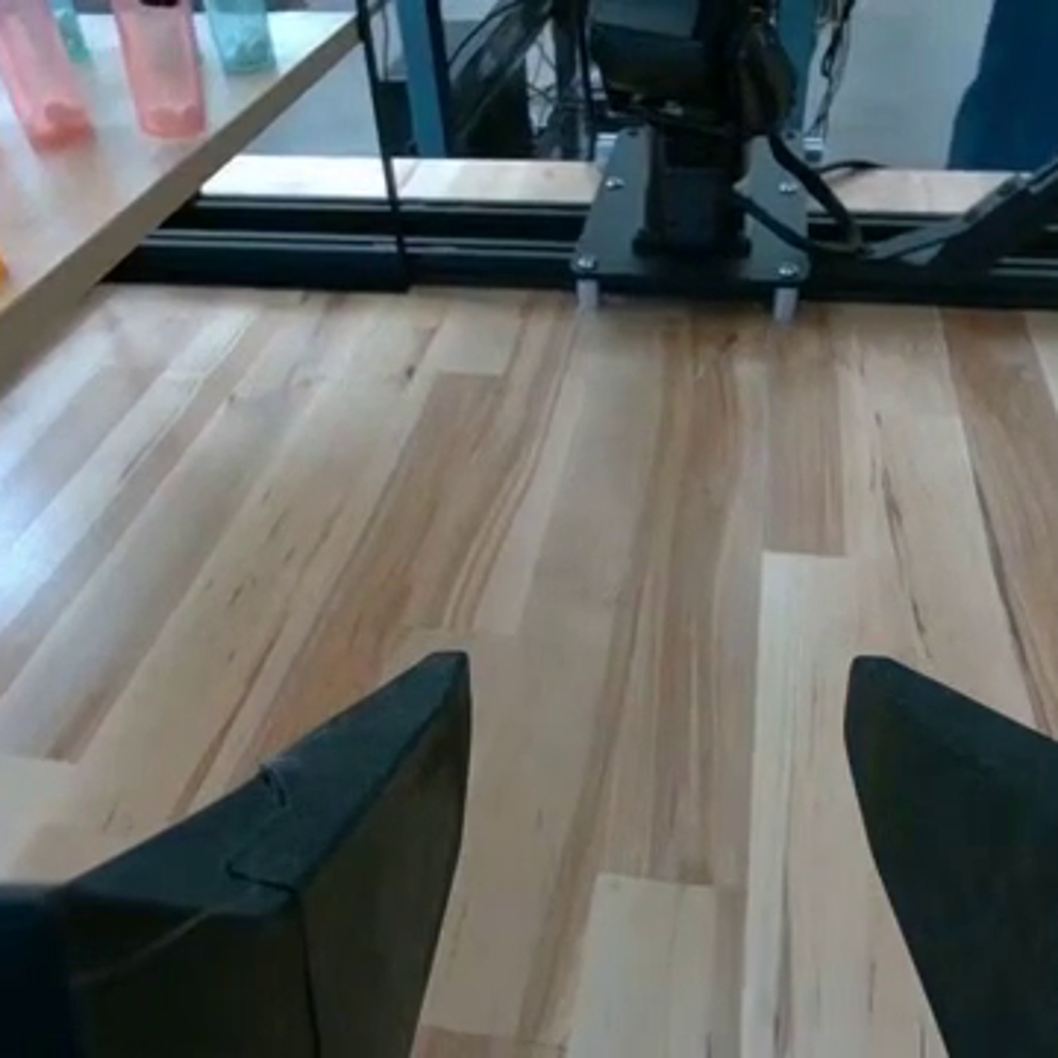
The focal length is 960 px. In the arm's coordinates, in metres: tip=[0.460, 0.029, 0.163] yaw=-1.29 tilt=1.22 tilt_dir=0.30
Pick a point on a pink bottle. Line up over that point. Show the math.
Pink bottle: pixel (157, 104)
Spot straight below the gripper: below the picture
Offset right in the picture ≈ -0.176 m
Offset up in the picture ≈ 0.303 m
Picture right, in the arm's axes = (cos(yaw), sin(yaw)) = (cos(-1.29), sin(-1.29)) = (0.277, -0.961)
Picture up, in the arm's axes = (-sin(yaw), cos(yaw)) = (0.961, 0.277)
Move = offset right · picture right + offset up · picture up = -0.176 · (0.277, -0.961) + 0.303 · (0.961, 0.277) = (0.242, 0.253) m
New position = tip + move = (0.460, 0.029) + (0.242, 0.253) = (0.702, 0.282) m
Length of the move = √(0.242² + 0.253²) = 0.350 m
Lined up already (within 0.02 m)? 0.350 ≥ 0.02, so no
